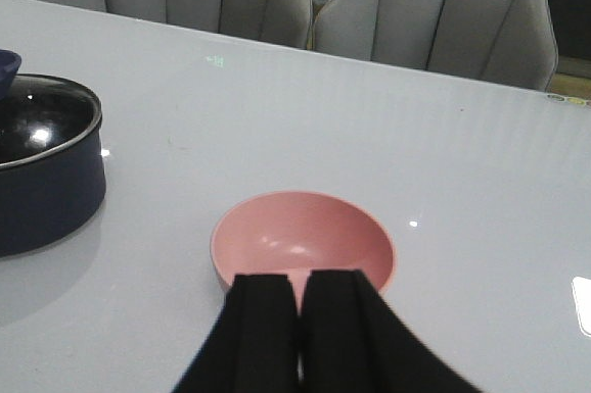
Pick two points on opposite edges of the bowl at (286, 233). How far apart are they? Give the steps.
Real span ≈ 13.5 cm
Edges: (211, 248), (394, 248)
Span in the image = 394 - 211 = 183 px
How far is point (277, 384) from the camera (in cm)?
8.0
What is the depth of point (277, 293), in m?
0.106
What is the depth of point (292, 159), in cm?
57.9
